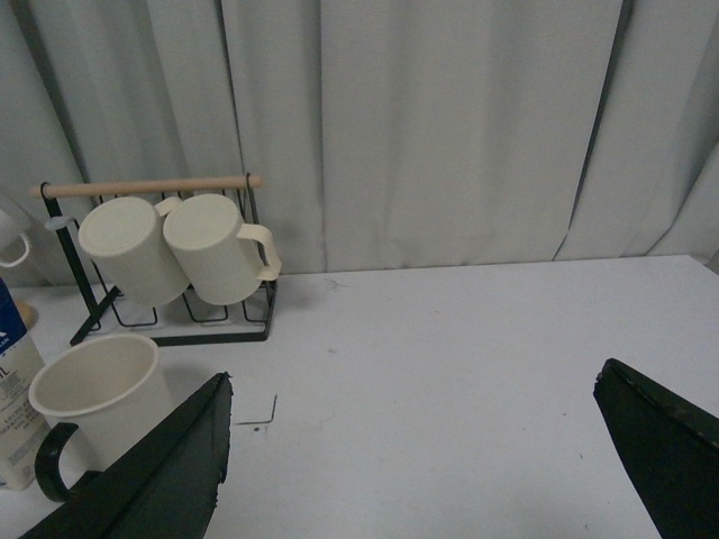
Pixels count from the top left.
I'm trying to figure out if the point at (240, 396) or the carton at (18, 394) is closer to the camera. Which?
carton at (18, 394)
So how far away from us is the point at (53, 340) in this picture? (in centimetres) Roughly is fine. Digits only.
53
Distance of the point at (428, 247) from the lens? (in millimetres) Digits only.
631
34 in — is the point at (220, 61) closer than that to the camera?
yes
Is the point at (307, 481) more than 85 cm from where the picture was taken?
no
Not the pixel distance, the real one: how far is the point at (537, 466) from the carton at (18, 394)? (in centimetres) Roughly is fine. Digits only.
42
